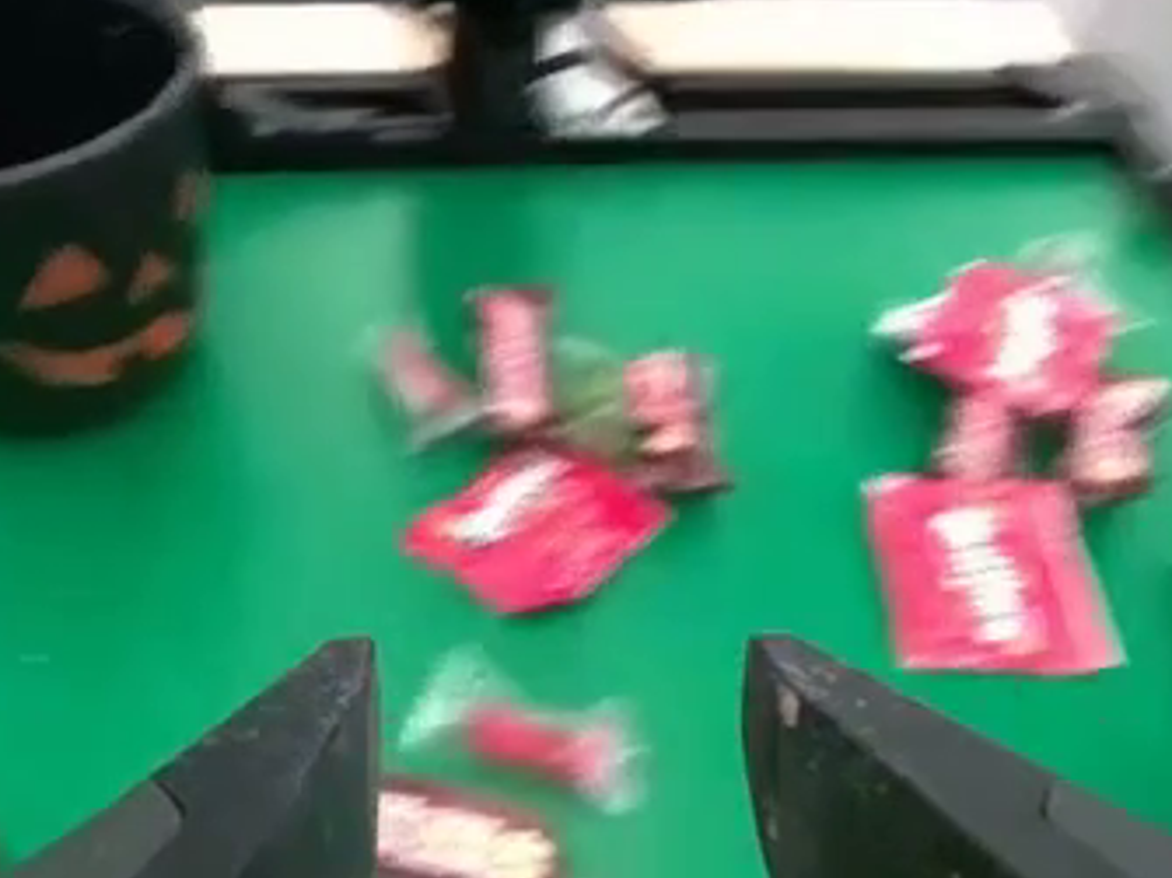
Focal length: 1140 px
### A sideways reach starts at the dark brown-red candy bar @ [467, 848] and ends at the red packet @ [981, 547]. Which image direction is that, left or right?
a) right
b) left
a

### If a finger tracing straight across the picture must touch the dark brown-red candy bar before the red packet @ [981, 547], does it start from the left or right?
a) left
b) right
a

